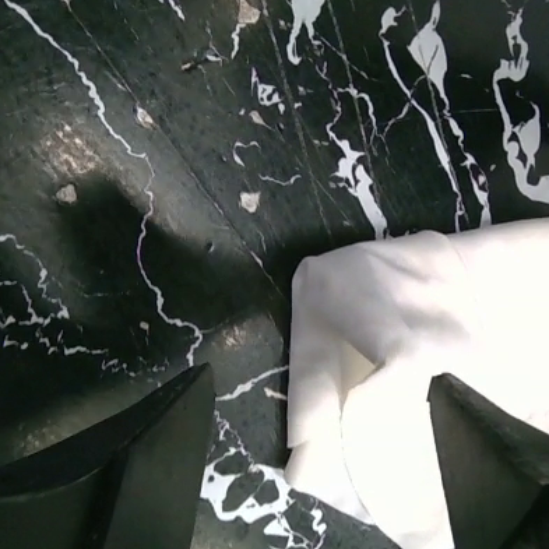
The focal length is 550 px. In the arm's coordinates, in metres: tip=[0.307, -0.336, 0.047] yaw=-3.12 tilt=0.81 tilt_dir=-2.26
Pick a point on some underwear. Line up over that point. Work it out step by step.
Underwear: pixel (470, 349)
Going straight down, the gripper lands at: (267, 348)
Error right in the image ≈ 0.073 m
Error up in the image ≈ -0.008 m
Image right, in the arm's axes = (cos(yaw), sin(yaw)) = (cos(-3.12), sin(-3.12)) = (-1.000, -0.022)
Image up, in the arm's axes = (-sin(yaw), cos(yaw)) = (0.022, -1.000)
Move = error right × image right + error up × image up = 0.073 × (-1.000, -0.022) + (-0.008) × (0.022, -1.000) = (-0.073, 0.006) m
Goal = tip + move = (0.307, -0.336) + (-0.073, 0.006) = (0.234, -0.330) m
Length of the move = √((-0.073)² + 0.006²) = 0.073 m
Lined up to begin with (within 0.02 m)? 0.073 ≥ 0.02, so no
